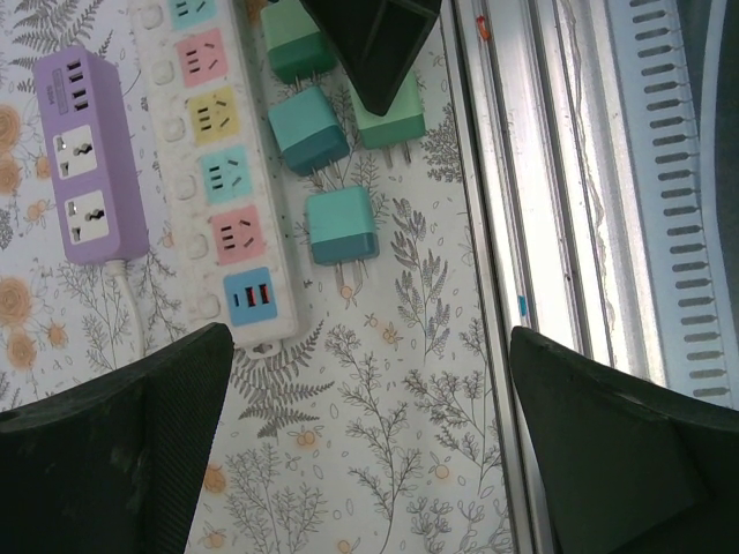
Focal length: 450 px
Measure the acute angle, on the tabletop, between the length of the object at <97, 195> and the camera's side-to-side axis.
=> 78 deg.
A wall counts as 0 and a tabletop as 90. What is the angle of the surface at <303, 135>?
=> 89 deg.
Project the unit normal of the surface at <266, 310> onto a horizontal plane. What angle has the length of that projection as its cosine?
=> 89 deg.
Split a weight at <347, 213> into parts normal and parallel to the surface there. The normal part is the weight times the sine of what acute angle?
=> 86 deg.
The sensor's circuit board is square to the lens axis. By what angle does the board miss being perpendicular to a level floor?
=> 78 deg.
